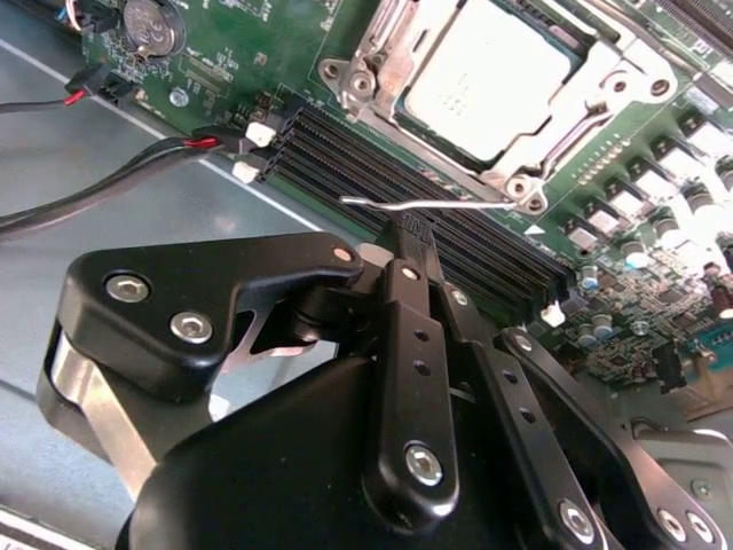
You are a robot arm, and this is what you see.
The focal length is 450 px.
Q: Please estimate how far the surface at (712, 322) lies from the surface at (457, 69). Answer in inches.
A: 6.3 inches.
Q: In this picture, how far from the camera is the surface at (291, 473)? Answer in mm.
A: 62 millimeters.
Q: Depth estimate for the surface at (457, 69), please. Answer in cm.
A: 14.6 centimeters.
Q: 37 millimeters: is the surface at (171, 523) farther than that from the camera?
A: Yes.
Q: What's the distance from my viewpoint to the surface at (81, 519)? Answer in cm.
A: 10.9 centimeters.
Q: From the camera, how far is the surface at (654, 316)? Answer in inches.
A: 8.0 inches.
